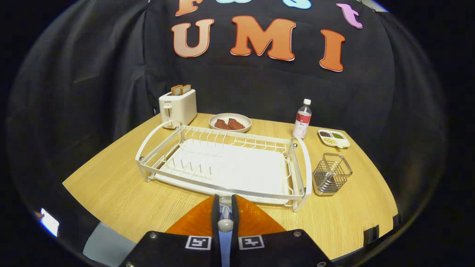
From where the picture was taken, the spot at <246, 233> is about 8 centimetres away.
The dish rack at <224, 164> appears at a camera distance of 41 centimetres.
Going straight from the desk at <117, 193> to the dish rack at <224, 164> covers 30 centimetres.
